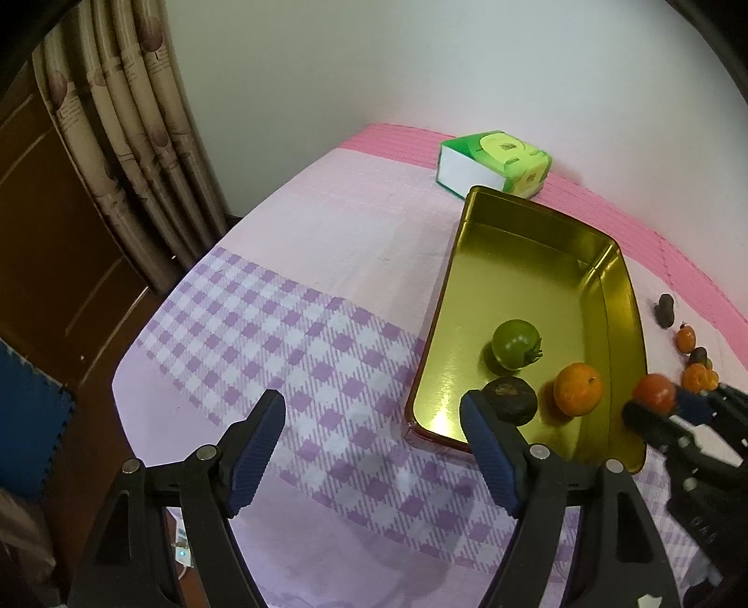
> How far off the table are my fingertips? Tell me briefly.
The tool tip's height over the table is 0.065m.
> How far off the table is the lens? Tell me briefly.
The camera is 0.194m above the table.
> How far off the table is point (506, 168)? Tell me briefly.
Measured up from the table, point (506, 168) is at 0.061m.
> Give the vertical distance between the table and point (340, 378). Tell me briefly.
Measured up from the table, point (340, 378) is at 0.000m.
